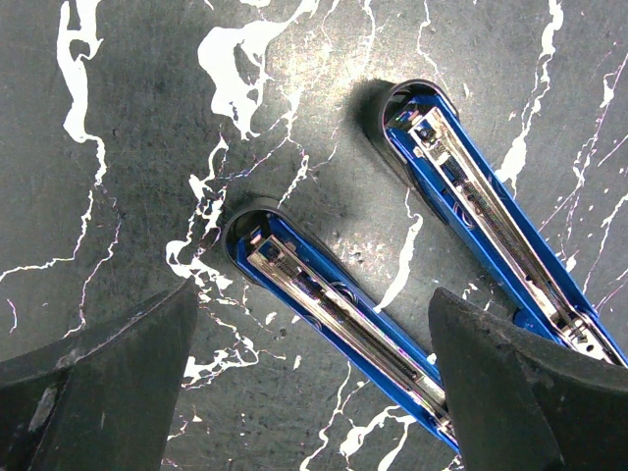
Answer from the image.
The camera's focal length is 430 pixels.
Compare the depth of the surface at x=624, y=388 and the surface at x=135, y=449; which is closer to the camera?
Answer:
The surface at x=624, y=388.
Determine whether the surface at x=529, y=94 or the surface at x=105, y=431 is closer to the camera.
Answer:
The surface at x=105, y=431.
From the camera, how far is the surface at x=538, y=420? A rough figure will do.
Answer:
74 millimeters.
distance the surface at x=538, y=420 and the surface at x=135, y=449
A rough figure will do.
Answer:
89 millimeters.
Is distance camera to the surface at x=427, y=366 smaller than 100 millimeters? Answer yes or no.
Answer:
No.
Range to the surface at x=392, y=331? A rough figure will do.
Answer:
184 millimeters.
